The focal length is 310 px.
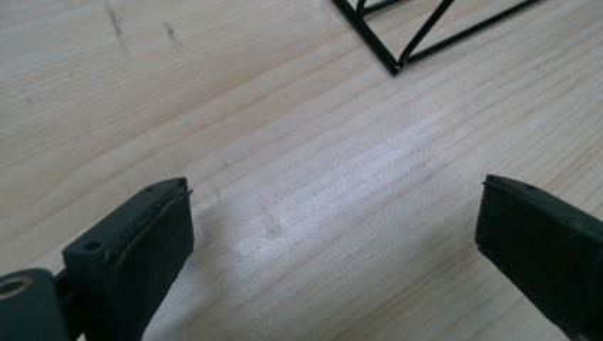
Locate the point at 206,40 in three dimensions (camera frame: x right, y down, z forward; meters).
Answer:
(-0.043, -0.059, 0.140)

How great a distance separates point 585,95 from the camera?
5.25 inches

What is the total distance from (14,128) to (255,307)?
0.121 metres

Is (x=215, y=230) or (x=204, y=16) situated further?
(x=204, y=16)

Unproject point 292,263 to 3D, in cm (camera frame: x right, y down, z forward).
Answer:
(-0.3, 3.3, 10.9)

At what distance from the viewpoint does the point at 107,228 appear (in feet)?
0.210

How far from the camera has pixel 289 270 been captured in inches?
4.26

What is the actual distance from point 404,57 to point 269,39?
6.1 cm

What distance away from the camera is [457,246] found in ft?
0.365

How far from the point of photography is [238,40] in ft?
0.460

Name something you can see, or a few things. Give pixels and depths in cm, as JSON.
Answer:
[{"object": "rack", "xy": [380, 51], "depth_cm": 13.7}]

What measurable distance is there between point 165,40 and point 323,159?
3.59 inches

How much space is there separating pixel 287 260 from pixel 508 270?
66mm

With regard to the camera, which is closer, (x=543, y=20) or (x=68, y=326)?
(x=68, y=326)

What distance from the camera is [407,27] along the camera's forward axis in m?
0.144

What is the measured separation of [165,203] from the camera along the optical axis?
7.7cm

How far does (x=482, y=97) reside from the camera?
133 millimetres

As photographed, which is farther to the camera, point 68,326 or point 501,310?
point 501,310
